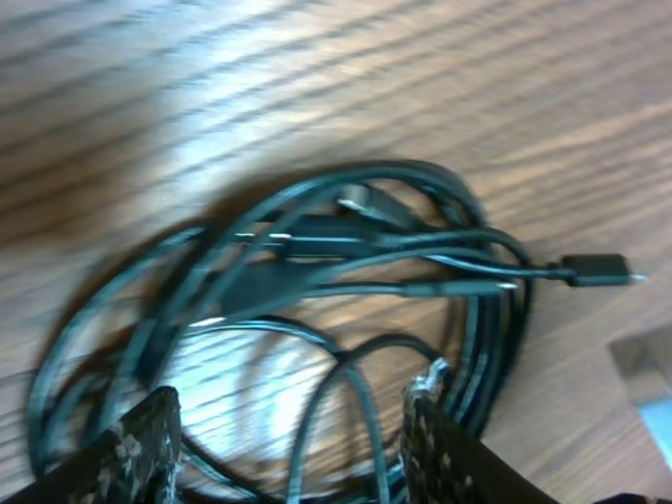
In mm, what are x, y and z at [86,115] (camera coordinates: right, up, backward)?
(-61, 33, -105)

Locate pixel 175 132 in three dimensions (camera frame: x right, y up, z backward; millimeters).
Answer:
(-42, 31, -116)

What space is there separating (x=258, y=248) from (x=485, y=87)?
0.096m

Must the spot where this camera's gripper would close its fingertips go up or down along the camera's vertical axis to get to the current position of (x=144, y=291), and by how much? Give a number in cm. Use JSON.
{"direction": "up", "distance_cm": 2.3}

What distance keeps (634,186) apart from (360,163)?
14.5 centimetres

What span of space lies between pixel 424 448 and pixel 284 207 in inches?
3.04

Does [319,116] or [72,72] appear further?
[319,116]

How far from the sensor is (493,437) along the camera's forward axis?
8.70 inches

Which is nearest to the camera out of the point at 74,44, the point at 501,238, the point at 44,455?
the point at 74,44

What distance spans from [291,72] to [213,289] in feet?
0.211

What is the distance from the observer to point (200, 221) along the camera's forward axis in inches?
4.96

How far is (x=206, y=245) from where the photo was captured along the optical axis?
0.125 meters

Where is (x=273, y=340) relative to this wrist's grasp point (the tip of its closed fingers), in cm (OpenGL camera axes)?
(-1.2, 0.5, -5.4)

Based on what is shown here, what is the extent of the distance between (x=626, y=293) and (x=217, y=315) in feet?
0.683

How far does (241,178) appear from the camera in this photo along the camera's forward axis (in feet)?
0.420

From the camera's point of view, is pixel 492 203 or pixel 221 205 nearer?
pixel 221 205

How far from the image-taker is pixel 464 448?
7.0 cm

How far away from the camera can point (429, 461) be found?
0.255 feet

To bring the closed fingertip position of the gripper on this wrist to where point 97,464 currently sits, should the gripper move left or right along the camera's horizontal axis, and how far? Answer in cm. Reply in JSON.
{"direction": "left", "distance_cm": 2.4}

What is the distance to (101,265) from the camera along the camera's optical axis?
4.59 inches

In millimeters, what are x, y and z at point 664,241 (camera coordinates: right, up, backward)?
(163, 5, -239)

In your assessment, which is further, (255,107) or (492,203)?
(492,203)

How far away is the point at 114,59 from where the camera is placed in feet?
0.344

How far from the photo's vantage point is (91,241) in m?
0.114

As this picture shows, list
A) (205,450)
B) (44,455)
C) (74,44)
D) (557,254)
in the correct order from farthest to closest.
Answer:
1. (557,254)
2. (205,450)
3. (44,455)
4. (74,44)

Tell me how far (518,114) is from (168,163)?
0.125 meters

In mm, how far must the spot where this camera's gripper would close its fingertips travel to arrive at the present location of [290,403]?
68
